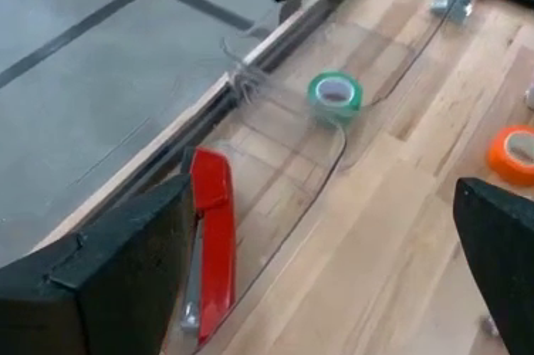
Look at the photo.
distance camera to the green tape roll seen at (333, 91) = 0.54 m
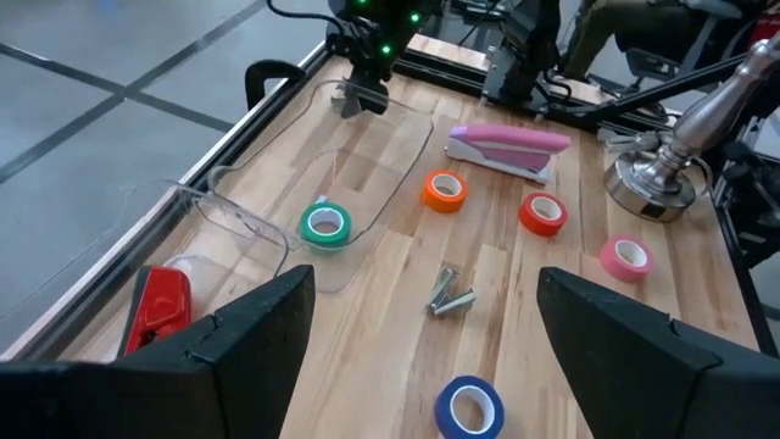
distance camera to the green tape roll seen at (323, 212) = 0.49 m
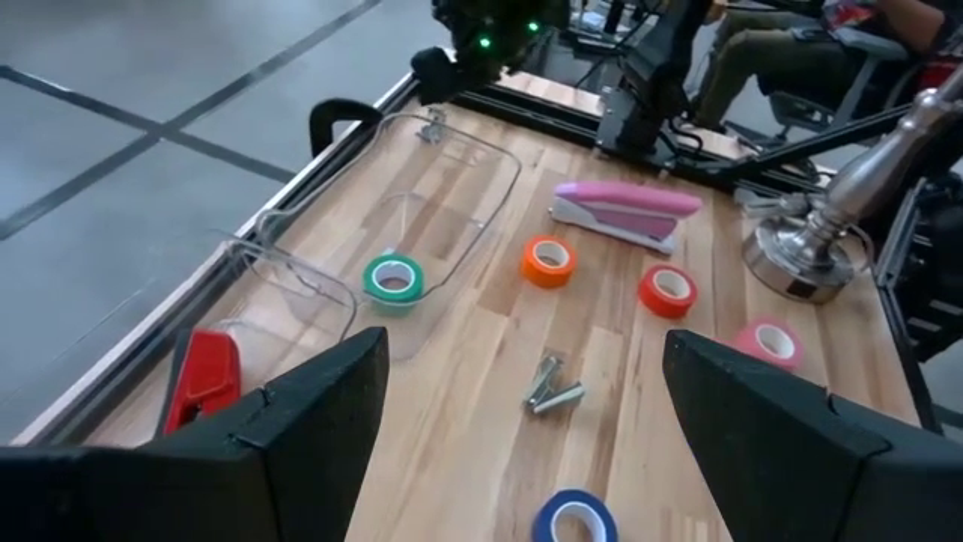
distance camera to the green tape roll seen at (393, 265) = 0.50 m
